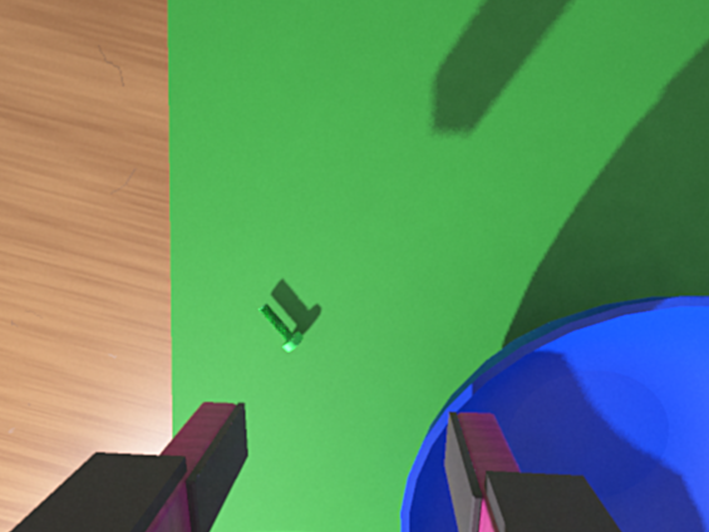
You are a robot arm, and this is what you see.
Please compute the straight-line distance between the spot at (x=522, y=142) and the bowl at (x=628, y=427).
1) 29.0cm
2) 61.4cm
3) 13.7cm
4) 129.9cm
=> 3
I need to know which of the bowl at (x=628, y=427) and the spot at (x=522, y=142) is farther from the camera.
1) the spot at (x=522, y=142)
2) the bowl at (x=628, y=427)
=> 2
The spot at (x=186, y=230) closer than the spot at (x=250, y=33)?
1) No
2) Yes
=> 1
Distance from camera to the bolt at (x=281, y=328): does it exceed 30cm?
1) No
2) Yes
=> 1
